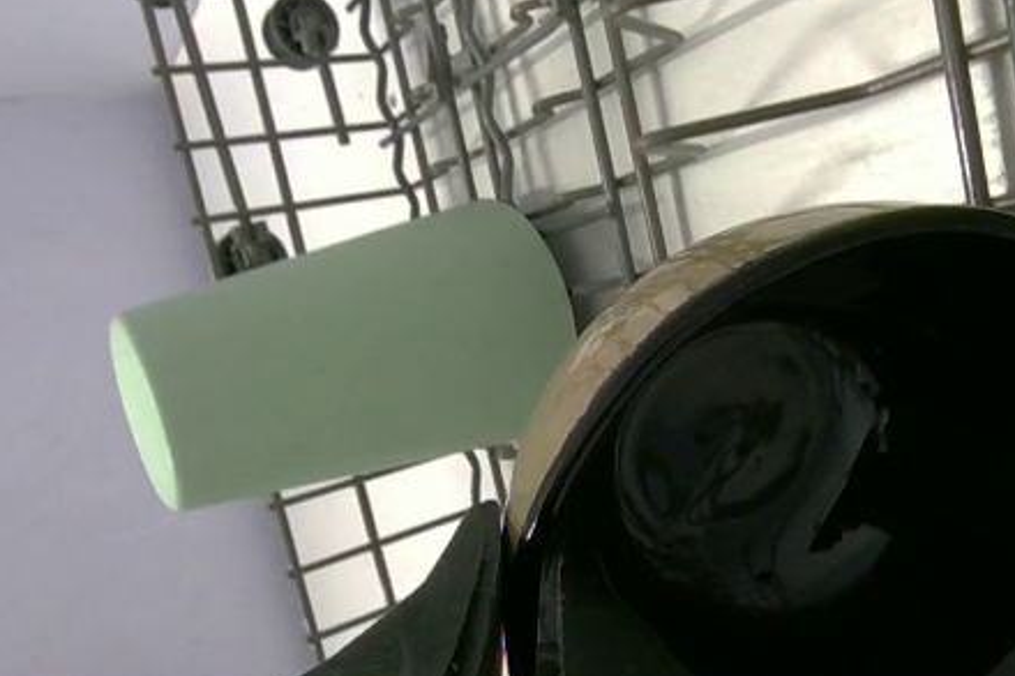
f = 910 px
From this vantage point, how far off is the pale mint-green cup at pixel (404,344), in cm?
26.8
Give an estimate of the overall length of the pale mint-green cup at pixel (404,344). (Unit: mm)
134
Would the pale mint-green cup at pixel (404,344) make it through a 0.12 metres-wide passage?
Yes
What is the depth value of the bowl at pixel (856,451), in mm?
180
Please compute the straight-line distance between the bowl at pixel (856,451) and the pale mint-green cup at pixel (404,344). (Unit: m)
0.140
